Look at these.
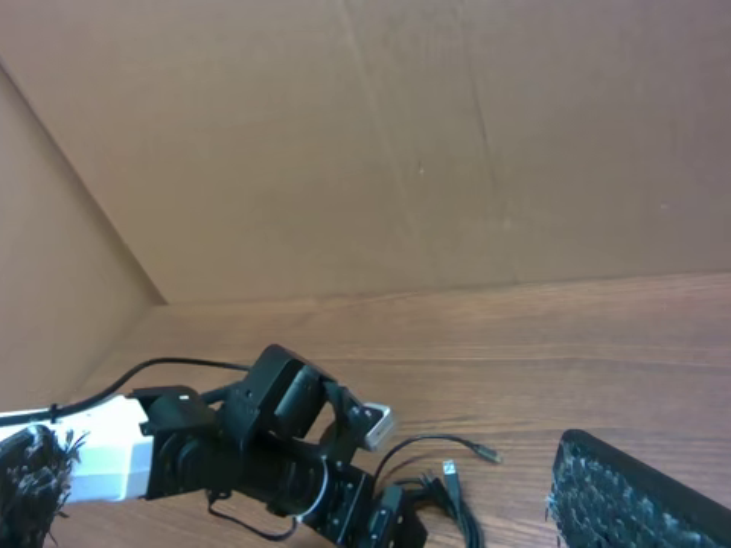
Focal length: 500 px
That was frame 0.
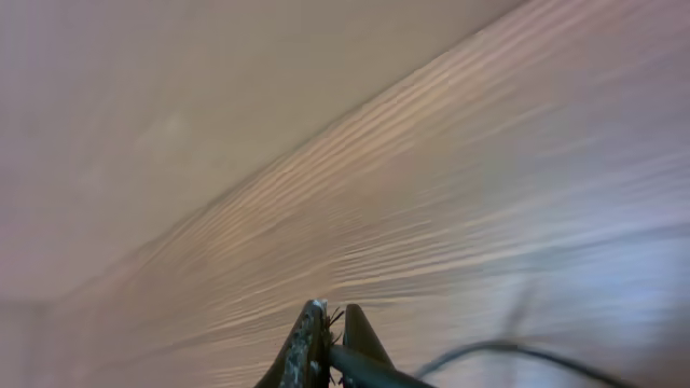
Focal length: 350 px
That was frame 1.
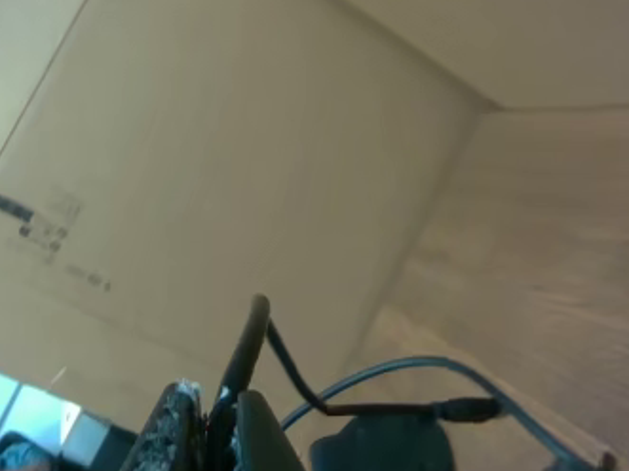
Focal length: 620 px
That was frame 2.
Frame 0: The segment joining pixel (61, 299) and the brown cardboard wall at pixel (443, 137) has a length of 84cm.
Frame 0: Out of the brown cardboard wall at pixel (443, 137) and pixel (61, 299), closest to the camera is the brown cardboard wall at pixel (443, 137).
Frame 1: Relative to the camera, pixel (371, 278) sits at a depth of 26cm.
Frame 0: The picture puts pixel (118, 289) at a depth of 112cm.
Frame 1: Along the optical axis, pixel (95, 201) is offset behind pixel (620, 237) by 24cm.
